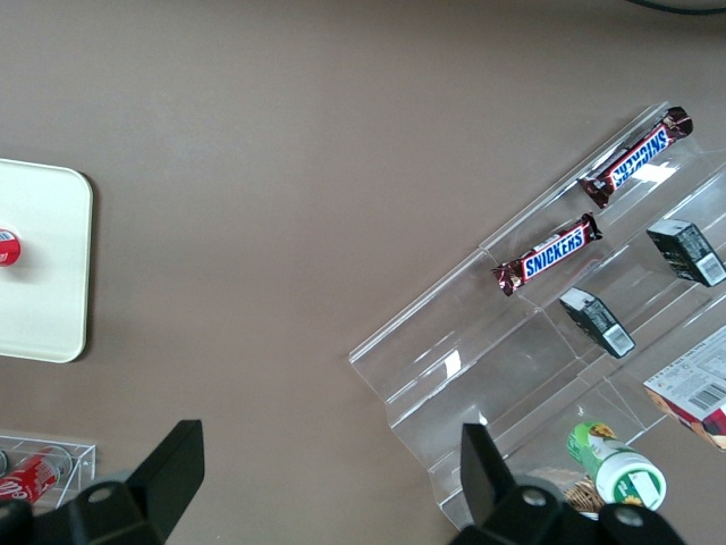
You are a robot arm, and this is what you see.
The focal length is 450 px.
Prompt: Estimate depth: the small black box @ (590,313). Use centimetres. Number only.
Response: 46.5

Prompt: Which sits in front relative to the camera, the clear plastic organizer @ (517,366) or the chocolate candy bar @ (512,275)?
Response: chocolate candy bar

